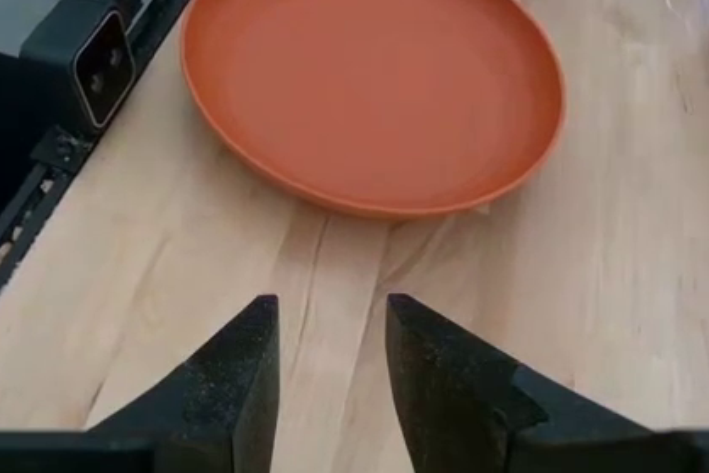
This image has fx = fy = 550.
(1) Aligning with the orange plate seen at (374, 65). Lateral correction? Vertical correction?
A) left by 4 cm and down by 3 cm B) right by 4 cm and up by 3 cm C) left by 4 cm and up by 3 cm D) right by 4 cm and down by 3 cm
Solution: B)
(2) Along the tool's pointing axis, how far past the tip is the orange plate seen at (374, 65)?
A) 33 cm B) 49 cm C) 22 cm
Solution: C)
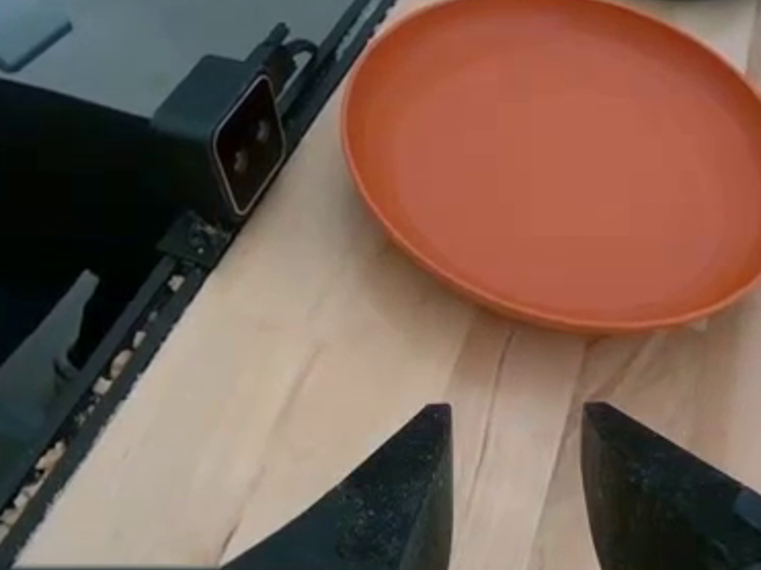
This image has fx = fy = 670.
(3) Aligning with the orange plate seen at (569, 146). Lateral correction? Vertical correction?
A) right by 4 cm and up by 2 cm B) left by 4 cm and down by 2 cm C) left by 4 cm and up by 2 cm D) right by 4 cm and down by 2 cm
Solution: A)
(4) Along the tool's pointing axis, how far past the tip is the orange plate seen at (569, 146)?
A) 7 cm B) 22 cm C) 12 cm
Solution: B)
